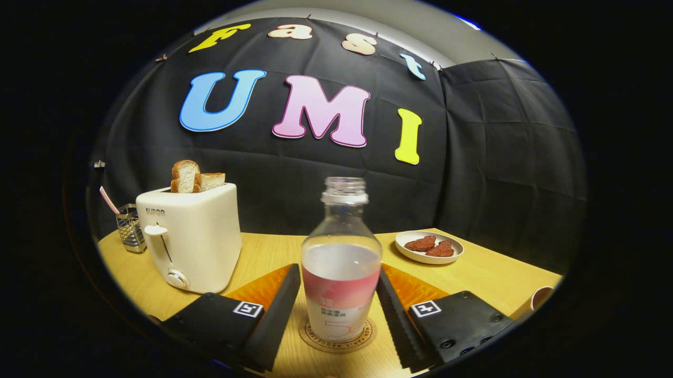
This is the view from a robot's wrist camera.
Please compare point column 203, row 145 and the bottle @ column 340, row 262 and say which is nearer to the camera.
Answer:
the bottle @ column 340, row 262
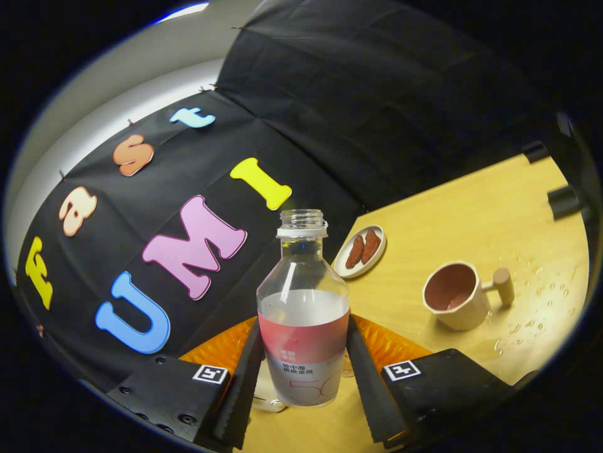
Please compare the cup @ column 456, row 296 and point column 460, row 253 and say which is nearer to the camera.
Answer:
the cup @ column 456, row 296
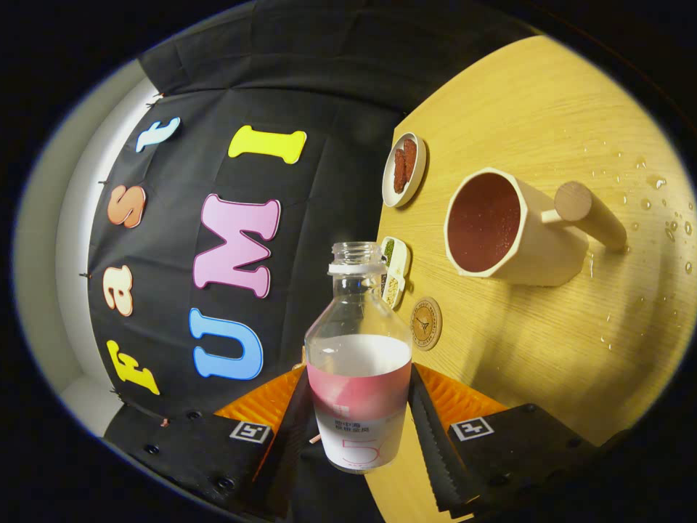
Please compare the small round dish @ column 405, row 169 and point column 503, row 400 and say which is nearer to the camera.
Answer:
point column 503, row 400
